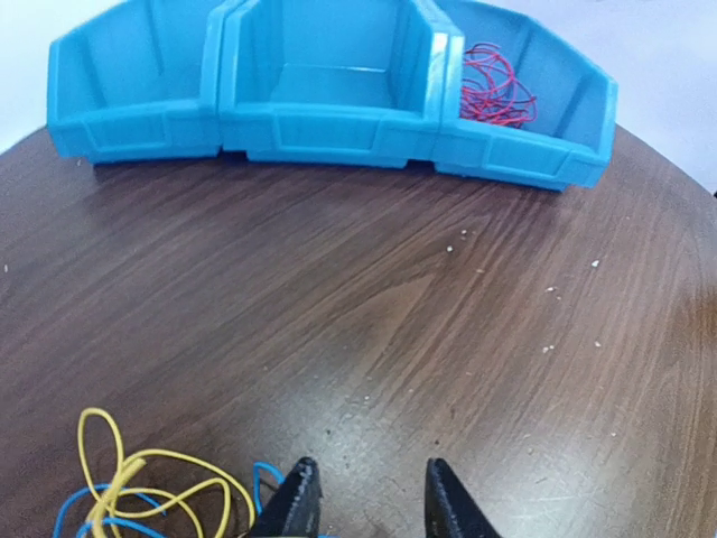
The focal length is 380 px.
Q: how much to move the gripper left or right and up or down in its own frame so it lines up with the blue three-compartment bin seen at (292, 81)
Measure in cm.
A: It's 8.8 centimetres to the left and 13.3 centimetres up.
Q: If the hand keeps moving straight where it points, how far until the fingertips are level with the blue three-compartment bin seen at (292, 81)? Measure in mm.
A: Still 365 millimetres.
